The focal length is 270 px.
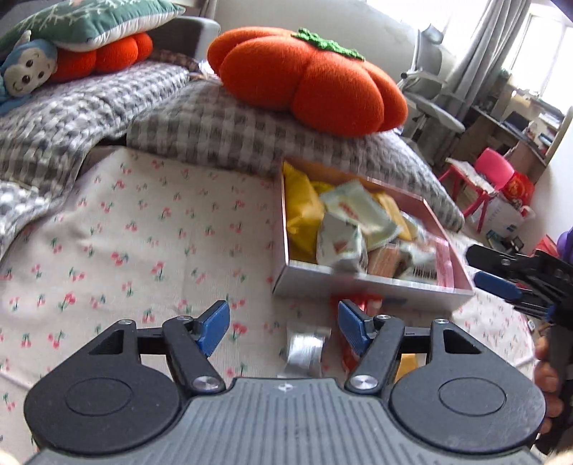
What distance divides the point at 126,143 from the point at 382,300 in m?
0.382

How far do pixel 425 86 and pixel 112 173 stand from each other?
80.77 inches

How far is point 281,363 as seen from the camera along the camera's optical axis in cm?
20.0

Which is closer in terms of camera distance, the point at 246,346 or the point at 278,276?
the point at 246,346

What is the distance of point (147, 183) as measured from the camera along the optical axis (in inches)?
11.48

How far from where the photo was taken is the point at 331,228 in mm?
256

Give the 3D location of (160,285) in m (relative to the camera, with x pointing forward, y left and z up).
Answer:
(0.214, 0.107, -0.037)

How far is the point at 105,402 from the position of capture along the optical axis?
0.145 feet

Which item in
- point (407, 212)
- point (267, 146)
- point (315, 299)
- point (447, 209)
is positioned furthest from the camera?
point (447, 209)

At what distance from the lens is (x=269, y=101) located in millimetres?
342

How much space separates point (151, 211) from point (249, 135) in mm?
168

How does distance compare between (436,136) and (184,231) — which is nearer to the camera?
(184,231)

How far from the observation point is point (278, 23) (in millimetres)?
1498

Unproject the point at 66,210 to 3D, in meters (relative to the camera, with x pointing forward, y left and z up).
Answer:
(0.209, 0.228, 0.034)

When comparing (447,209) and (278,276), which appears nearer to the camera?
(278,276)

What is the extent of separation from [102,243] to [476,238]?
1.779 m

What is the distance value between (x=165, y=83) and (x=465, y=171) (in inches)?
62.92

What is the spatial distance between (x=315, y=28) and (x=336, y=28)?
17.0 centimetres

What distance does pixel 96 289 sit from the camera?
18.6 centimetres

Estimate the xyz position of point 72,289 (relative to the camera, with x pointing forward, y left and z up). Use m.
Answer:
(0.176, 0.184, -0.040)

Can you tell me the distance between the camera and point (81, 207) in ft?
0.719

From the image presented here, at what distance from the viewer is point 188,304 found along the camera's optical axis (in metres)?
0.211

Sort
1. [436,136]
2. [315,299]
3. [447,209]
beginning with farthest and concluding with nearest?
[436,136], [447,209], [315,299]
